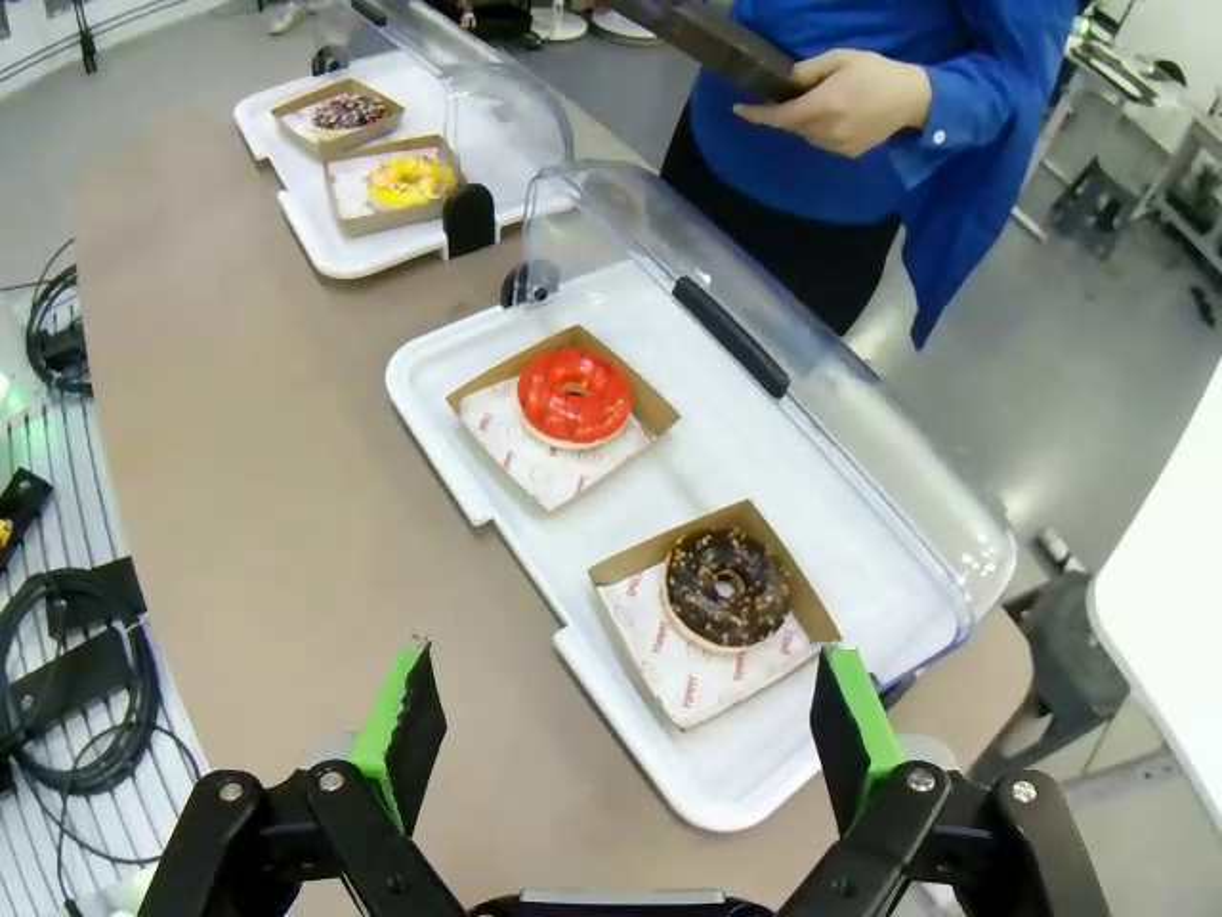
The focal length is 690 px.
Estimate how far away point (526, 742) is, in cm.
43.2
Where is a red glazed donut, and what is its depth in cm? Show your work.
Location: (575, 396)
Opposite edges: (518, 398), (631, 398)
Size in pixels = 631 − 518 = 113 px
True size ≈ 9.0 cm
Distance from the camera = focal length × true size / size in pixels = 690 × 9.0 / 113 = 55.0 cm
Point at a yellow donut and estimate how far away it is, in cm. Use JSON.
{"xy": [405, 182], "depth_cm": 67.6}
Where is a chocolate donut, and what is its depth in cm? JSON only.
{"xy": [728, 587], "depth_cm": 48.3}
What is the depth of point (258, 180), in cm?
69.8
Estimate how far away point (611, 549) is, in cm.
51.2
